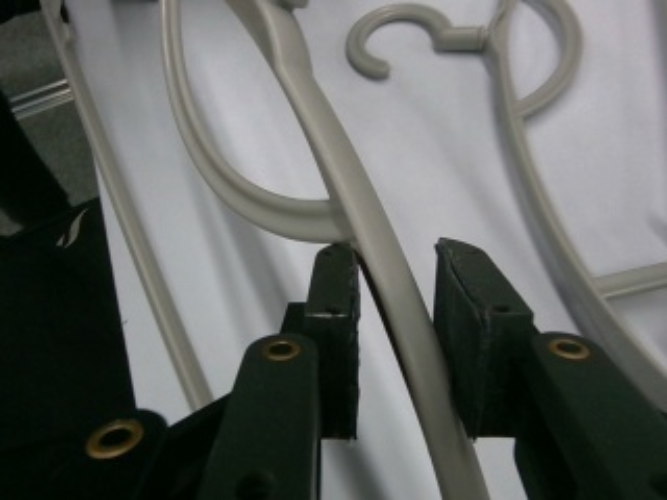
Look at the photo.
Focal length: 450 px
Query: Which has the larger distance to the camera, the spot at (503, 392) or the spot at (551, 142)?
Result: the spot at (551, 142)
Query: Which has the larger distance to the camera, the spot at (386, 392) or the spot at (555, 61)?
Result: the spot at (555, 61)
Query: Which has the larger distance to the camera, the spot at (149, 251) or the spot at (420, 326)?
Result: the spot at (149, 251)
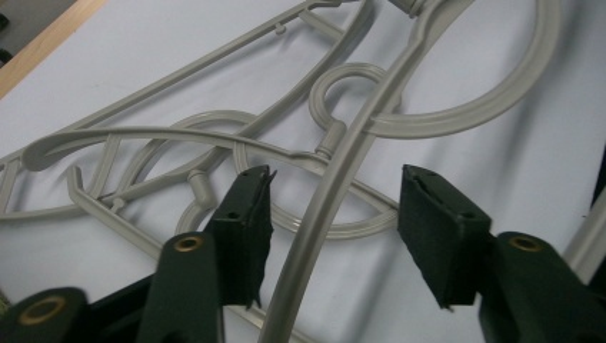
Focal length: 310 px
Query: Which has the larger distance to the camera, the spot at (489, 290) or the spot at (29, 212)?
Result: the spot at (29, 212)
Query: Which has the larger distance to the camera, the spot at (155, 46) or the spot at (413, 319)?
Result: the spot at (155, 46)
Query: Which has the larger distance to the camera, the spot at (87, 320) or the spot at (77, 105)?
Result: the spot at (77, 105)
